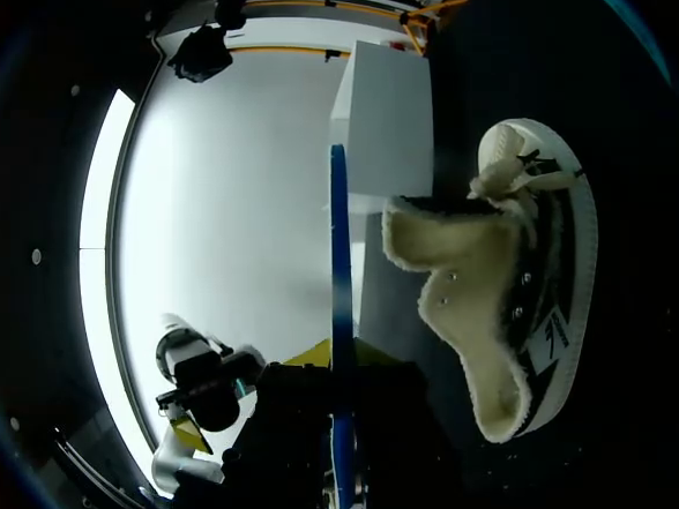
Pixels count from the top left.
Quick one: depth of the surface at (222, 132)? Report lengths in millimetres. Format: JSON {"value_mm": 1459}
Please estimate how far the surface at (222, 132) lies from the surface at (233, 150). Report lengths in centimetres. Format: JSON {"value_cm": 19.4}
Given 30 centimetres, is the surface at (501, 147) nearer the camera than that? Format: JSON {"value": true}
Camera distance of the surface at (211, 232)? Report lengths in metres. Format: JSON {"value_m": 1.502}
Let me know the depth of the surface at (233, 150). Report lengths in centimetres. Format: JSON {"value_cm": 148.3}
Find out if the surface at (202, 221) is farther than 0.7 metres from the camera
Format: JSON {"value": true}
